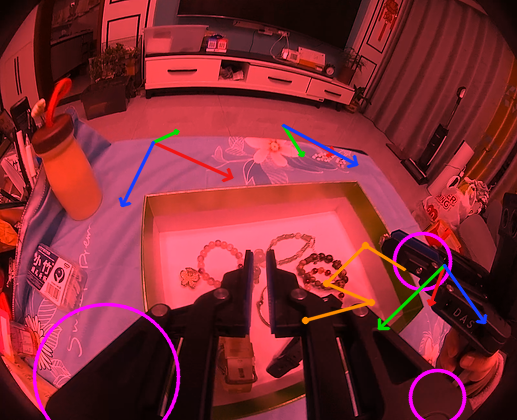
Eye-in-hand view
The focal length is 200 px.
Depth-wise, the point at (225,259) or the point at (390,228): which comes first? The point at (225,259) is closest.
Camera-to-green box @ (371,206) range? 240 millimeters, roughly.
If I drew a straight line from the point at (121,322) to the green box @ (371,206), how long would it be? Looks like 336 millimeters.
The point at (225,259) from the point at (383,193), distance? About 382 millimeters apart.
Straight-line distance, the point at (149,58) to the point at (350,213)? Close to 1611 millimeters.
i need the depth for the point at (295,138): It's 1349 millimeters away.
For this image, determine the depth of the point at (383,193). Approximately 396 millimeters.
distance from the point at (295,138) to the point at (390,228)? Straight line: 1145 millimeters.
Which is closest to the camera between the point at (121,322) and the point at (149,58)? It's the point at (121,322).
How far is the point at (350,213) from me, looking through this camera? Approximately 279 millimeters.
